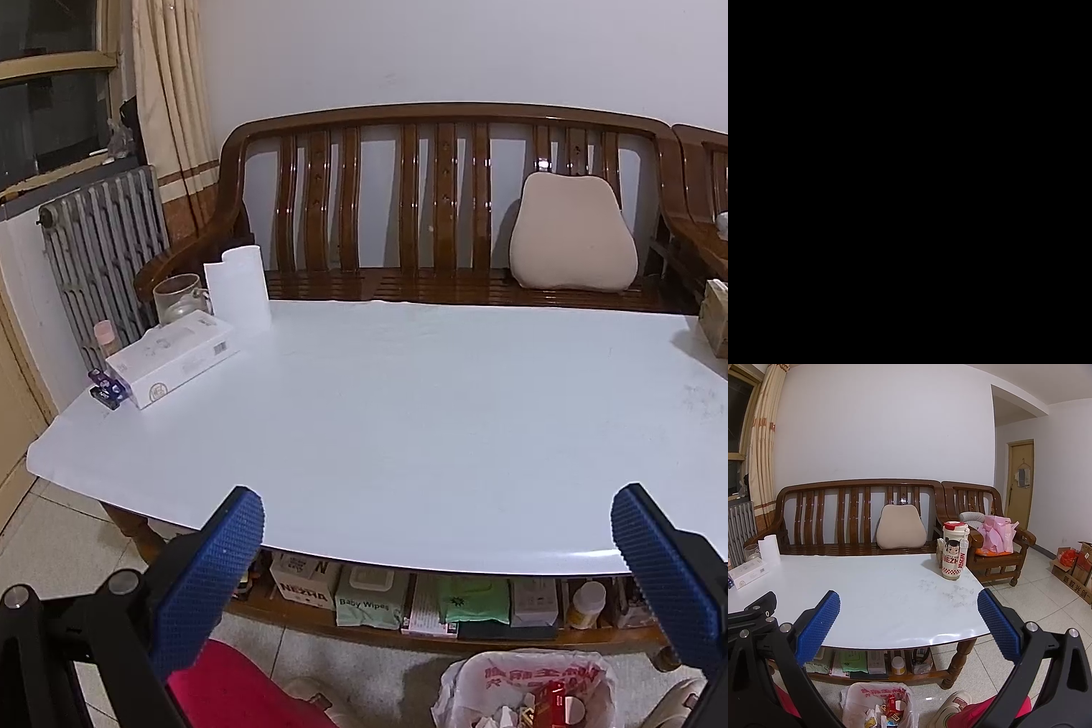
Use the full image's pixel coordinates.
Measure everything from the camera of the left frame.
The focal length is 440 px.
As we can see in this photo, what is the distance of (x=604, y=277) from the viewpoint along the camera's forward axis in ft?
3.879

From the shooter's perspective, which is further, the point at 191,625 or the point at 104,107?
the point at 104,107

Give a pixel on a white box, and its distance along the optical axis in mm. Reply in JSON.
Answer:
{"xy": [176, 359], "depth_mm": 574}

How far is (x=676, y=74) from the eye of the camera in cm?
101.8

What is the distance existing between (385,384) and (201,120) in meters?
1.407

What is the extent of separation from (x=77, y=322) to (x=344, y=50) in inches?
49.65

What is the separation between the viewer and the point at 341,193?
1.508m

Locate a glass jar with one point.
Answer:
(178, 299)

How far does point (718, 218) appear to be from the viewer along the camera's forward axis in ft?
3.502

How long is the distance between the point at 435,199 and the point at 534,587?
1.241 metres

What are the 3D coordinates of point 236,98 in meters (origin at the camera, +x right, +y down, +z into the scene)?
(-0.542, -1.020, 1.450)

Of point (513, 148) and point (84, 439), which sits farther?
point (513, 148)

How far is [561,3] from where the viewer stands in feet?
3.336

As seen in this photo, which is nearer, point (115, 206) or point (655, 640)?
point (655, 640)

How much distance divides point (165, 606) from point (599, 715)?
0.624m

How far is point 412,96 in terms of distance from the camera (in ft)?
4.383

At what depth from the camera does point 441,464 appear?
1.375 ft

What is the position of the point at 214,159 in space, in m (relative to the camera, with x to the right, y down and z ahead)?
(-0.598, -0.772, 1.498)

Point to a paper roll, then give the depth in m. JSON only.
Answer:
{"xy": [238, 287], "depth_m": 0.656}

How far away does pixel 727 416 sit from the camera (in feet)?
1.287
